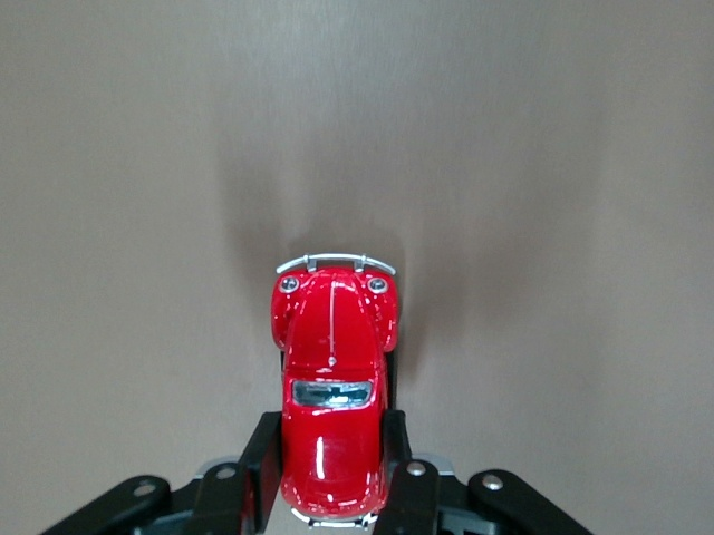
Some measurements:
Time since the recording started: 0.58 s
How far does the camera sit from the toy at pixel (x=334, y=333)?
about 5.5 inches

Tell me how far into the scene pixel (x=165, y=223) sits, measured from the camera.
about 6.0 inches

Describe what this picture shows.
A black gripper holds a small red toy car above a plain, slightly shiny grey surface.

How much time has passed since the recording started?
0.58 s have passed since the recording started.

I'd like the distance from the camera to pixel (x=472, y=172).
about 5.6 inches

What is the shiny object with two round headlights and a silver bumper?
A toy car

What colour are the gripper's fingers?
The gripper's fingers are black.

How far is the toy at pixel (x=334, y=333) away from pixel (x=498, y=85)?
about 3.7 inches

